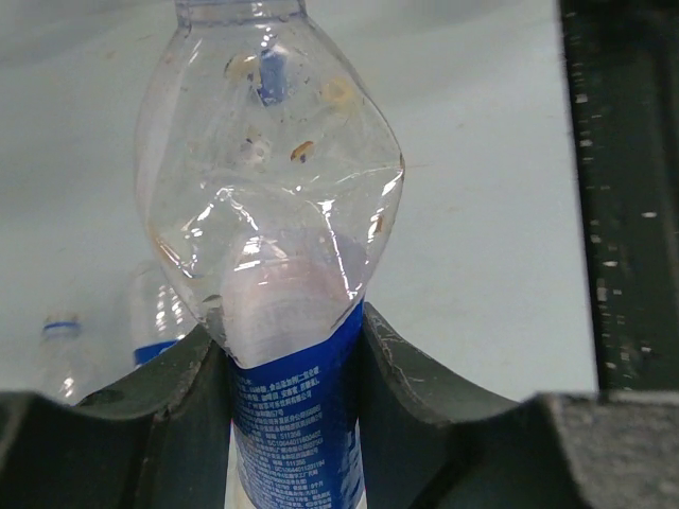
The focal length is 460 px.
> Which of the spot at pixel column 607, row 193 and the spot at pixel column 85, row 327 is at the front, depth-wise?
The spot at pixel column 607, row 193.
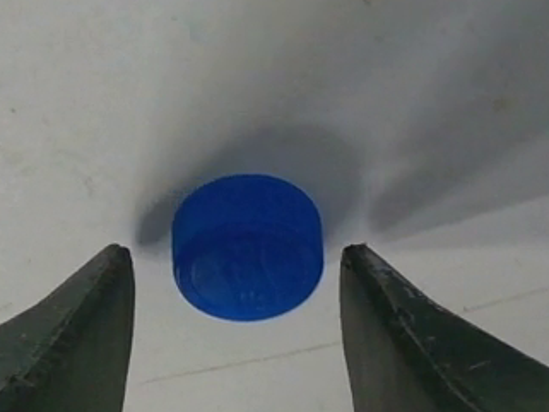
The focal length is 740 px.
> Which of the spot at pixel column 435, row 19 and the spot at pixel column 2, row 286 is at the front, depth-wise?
The spot at pixel column 435, row 19.
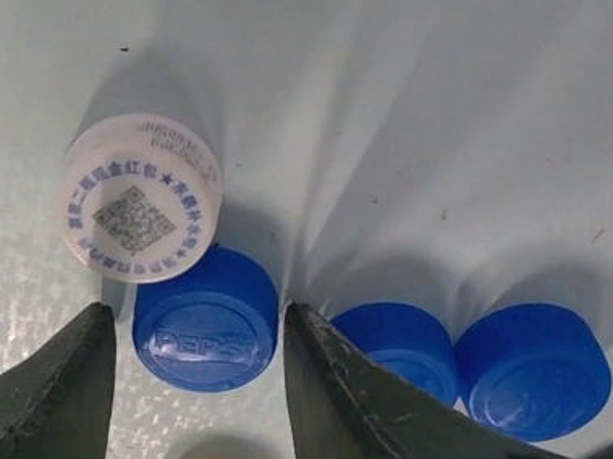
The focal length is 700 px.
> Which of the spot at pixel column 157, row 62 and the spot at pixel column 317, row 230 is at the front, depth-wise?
The spot at pixel column 157, row 62.
